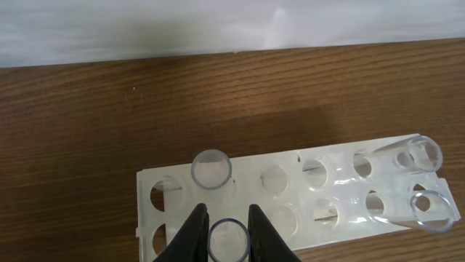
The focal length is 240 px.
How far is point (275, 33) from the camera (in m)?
0.257
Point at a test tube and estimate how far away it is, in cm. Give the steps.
Location: (212, 167)
Opposite edges: (191, 169), (231, 169)
Apparent size = 231 − 191 = 40 px
Real size ≈ 2.2 cm
Distance = focal length × real size / apparent size = 240 × 2.2 / 40 = 13.2 cm
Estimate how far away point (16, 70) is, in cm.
24.6
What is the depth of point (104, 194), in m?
0.211
